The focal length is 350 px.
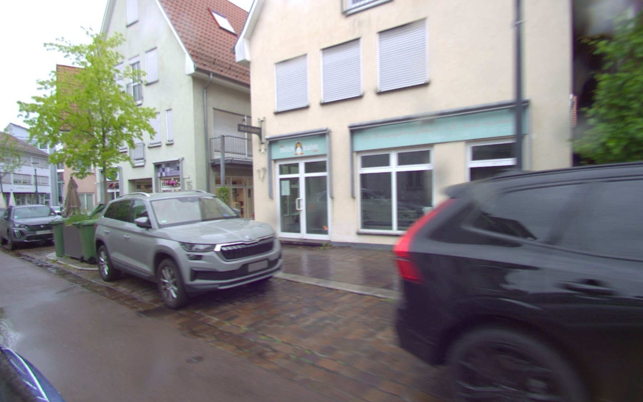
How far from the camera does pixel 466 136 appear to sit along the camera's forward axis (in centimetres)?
748

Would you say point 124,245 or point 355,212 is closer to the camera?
point 124,245

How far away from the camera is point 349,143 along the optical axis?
355 inches

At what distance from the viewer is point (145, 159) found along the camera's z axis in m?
15.7

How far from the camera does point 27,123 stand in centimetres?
846

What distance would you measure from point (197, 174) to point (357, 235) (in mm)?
7955

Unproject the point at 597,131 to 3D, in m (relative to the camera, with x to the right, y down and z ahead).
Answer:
(4.64, -1.15, 6.06)

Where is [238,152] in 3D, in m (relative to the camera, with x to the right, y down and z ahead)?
(-3.80, -2.16, 15.93)

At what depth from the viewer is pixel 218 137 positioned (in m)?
14.9

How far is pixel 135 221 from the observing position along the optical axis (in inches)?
211

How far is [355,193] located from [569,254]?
7.12 m

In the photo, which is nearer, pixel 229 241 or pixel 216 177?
pixel 229 241

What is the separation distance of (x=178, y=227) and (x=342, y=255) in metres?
4.89

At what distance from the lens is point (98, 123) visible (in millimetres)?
10234

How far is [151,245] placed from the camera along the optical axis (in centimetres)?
506

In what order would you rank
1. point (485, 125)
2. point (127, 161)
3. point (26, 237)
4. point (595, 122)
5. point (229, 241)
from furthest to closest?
point (26, 237) > point (127, 161) > point (485, 125) > point (595, 122) > point (229, 241)

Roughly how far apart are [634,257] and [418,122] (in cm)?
653

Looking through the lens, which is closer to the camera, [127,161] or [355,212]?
[355,212]

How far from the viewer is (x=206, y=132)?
46.7 feet

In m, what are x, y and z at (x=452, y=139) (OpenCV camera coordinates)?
(2.81, -1.28, 7.63)

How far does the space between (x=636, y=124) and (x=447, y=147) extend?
10.1 feet

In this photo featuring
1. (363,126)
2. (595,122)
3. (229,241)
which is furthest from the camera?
(363,126)

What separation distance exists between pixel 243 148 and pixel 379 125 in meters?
9.29
